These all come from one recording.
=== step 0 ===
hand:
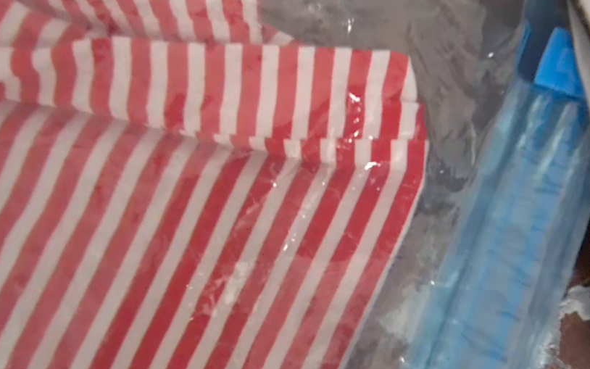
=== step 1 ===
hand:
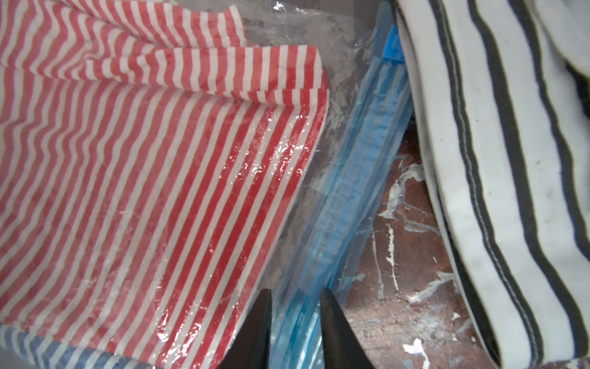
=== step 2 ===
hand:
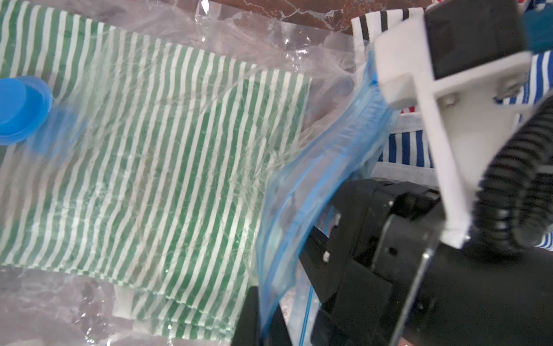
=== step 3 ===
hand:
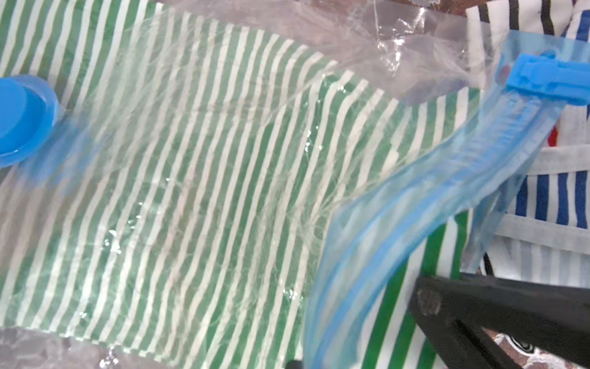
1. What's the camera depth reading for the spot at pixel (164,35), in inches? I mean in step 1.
The spot at pixel (164,35) has a depth from the camera of 4.2 inches.
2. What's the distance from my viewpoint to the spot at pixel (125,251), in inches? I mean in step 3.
Measured from the camera, the spot at pixel (125,251) is 6.6 inches away.
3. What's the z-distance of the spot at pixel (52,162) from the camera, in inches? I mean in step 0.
The range from the camera to the spot at pixel (52,162) is 5.3 inches.
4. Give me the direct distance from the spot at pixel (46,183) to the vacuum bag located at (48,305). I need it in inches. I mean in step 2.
Straight-line distance, the spot at pixel (46,183) to the vacuum bag located at (48,305): 3.5 inches.
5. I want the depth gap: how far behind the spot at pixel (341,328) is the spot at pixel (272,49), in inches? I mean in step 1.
Subtracting the depth of the spot at pixel (341,328) from that of the spot at pixel (272,49) gives 1.2 inches.
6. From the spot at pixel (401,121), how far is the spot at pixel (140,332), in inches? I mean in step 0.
The distance from the spot at pixel (401,121) to the spot at pixel (140,332) is 3.4 inches.
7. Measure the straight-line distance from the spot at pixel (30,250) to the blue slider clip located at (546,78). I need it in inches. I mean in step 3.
The spot at pixel (30,250) and the blue slider clip located at (546,78) are 10.5 inches apart.
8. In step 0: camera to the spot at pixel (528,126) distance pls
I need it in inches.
The spot at pixel (528,126) lies at roughly 5.2 inches from the camera.
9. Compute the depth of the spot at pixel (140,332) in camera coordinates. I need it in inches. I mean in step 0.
The depth at the spot at pixel (140,332) is 5.2 inches.
